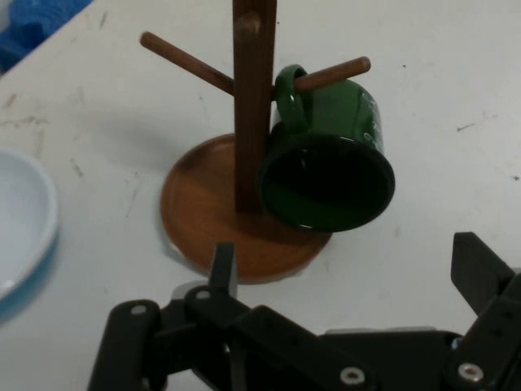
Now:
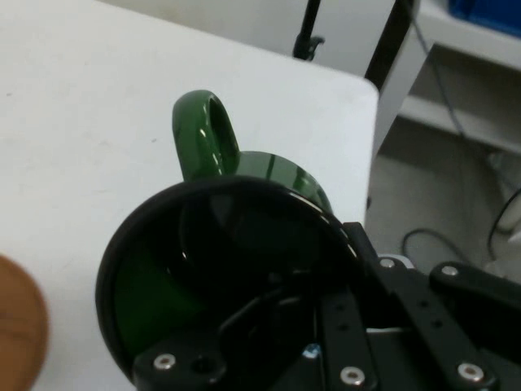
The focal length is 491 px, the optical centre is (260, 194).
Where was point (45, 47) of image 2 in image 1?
out of view
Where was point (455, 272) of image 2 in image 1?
on the gripper
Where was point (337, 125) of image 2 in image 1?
out of view
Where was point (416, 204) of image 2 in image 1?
out of view
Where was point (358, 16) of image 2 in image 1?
out of view
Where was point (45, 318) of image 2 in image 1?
hidden
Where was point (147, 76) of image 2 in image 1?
[390, 12]
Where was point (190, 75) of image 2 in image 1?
[429, 13]
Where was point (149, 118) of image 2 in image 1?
[395, 48]
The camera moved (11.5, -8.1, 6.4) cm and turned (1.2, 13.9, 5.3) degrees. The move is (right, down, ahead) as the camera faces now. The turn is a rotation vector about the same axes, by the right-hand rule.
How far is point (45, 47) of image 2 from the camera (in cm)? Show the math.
Same point in image 1: out of view, so can't triangulate
Depth: about 55.6 cm
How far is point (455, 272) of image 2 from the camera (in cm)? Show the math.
Same point in image 1: it moves with the camera, so can't triangulate
Depth: about 14.5 cm
